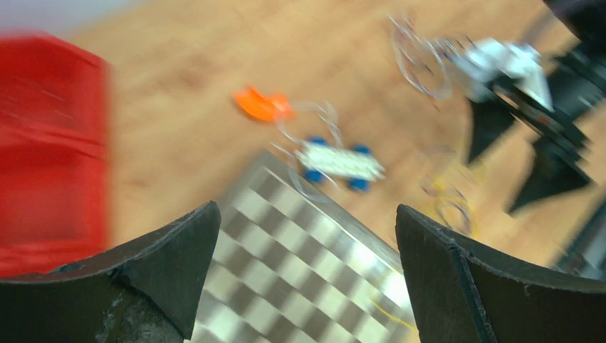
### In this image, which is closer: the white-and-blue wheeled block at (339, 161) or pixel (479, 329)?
Pixel (479, 329).

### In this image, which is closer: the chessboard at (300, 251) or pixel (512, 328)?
Pixel (512, 328).

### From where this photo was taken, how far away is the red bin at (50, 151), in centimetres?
33.8 centimetres.

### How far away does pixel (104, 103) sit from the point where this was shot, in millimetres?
383 millimetres.

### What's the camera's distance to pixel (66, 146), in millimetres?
335 millimetres.

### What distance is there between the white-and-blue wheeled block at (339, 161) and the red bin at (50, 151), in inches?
13.2 inches.

